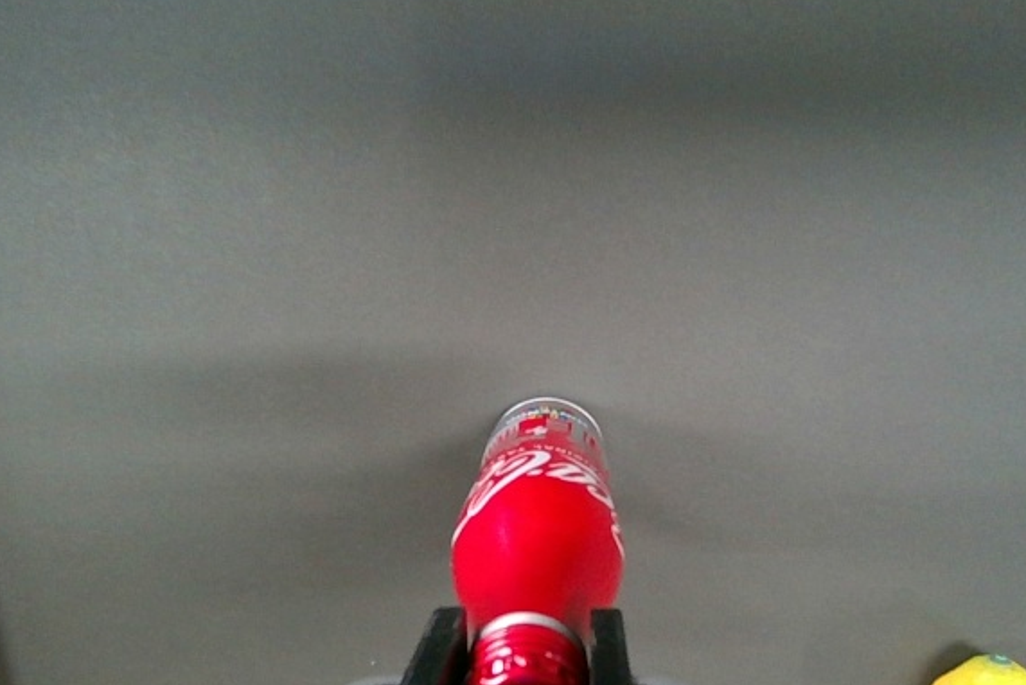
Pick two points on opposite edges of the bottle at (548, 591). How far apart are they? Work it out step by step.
Real span ~ 4.2 cm
Edges: (457, 591), (617, 591)
Span in pixels = 617 - 457 = 160 px
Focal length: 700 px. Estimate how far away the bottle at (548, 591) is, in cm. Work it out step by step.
Distance = focal length * real span / span in pixels = 700 * 4.2 / 160 = 18.4 cm
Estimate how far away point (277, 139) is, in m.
0.278
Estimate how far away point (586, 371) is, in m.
0.301
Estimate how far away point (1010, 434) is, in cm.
31.3
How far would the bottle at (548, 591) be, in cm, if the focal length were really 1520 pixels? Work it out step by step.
Distance = focal length * real span / span in pixels = 1520 * 4.2 / 160 = 39.9 cm
